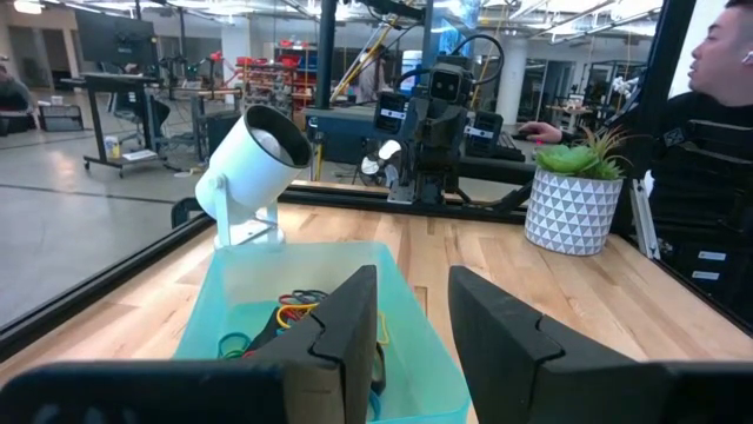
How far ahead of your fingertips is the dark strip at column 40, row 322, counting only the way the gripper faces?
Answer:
20.2 centimeters
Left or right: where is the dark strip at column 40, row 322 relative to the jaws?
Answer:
left
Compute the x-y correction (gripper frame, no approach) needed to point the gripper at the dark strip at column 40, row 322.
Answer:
33.0 centimeters left, 16.0 centimeters down
